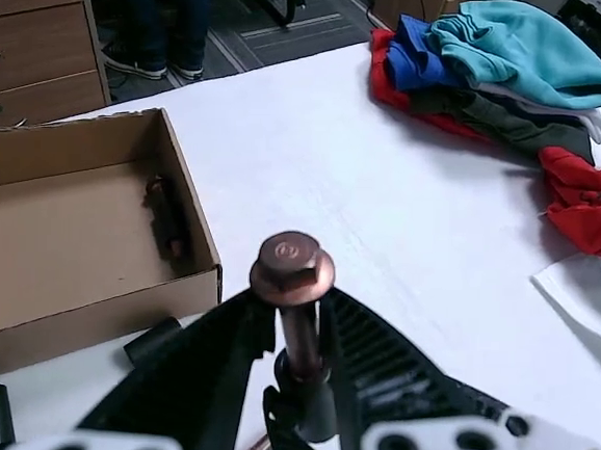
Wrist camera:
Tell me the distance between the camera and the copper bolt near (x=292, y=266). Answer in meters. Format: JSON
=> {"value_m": 0.113}
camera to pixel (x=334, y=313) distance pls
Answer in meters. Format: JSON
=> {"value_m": 0.114}
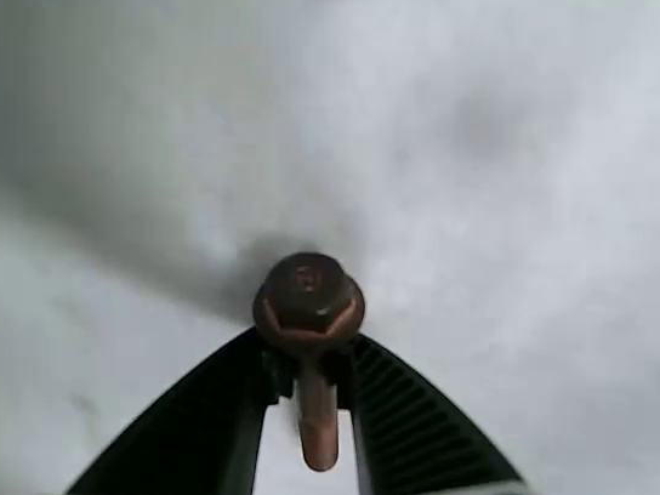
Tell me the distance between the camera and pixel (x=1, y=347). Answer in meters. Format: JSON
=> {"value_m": 0.139}
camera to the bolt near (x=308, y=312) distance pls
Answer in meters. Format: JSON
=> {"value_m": 0.107}
